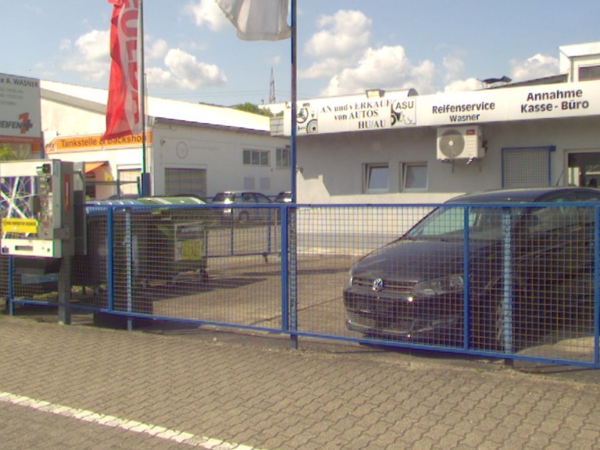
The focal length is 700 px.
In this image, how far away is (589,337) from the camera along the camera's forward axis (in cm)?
666

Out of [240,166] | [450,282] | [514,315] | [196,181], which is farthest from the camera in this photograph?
[240,166]

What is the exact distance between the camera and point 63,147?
109 feet

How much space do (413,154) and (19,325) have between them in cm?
1008

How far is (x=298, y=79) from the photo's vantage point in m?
6.33

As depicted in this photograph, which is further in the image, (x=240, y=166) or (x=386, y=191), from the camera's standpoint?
(x=240, y=166)

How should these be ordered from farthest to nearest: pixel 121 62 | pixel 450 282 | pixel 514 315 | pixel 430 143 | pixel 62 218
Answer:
pixel 430 143 → pixel 121 62 → pixel 62 218 → pixel 450 282 → pixel 514 315

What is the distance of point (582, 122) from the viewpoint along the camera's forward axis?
1368 centimetres

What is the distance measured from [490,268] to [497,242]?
1.15ft

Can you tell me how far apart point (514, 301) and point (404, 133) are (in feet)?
35.6

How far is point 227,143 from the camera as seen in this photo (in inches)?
1350

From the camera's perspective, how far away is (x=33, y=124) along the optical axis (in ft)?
36.1

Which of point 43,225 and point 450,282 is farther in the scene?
point 43,225

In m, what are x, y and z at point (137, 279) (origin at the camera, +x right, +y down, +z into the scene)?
(-1.87, 0.60, 8.13)

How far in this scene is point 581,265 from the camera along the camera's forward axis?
4.98m

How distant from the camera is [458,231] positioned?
17.5 ft

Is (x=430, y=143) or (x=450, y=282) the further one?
(x=430, y=143)

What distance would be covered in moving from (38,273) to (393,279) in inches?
161

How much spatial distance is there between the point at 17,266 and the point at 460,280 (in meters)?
5.41

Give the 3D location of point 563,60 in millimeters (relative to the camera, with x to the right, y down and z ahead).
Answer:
(29030, -17367, 75848)

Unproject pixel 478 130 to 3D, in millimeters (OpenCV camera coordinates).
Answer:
(3703, -1876, 14303)

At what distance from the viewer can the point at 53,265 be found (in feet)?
25.6

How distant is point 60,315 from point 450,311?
16.1 ft
